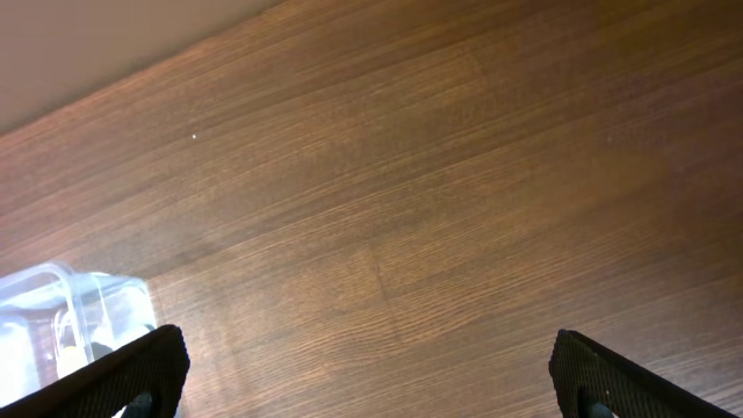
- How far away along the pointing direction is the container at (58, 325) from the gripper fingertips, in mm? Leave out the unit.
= 222
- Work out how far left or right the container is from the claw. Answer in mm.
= left by 317
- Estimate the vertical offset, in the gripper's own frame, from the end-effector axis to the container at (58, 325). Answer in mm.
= down by 196
